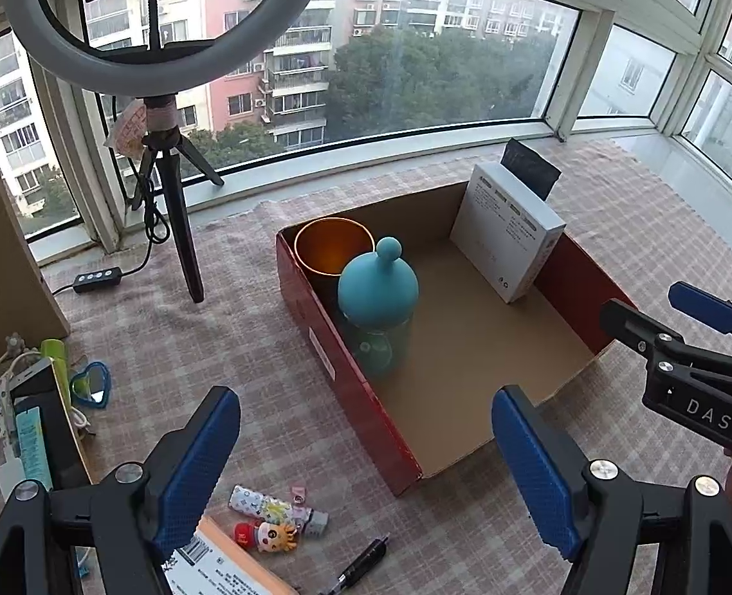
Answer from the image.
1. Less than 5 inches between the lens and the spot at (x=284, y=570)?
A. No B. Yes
A.
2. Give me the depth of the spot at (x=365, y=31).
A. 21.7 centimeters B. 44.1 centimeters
B.
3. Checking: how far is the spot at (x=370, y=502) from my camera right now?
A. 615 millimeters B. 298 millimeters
B.
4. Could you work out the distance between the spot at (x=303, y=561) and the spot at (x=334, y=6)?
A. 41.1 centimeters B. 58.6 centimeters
B.
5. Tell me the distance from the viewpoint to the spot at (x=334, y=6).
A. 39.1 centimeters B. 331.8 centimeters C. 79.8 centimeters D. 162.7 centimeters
A.
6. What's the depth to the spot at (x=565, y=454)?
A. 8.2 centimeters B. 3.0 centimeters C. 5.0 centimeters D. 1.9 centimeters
A.
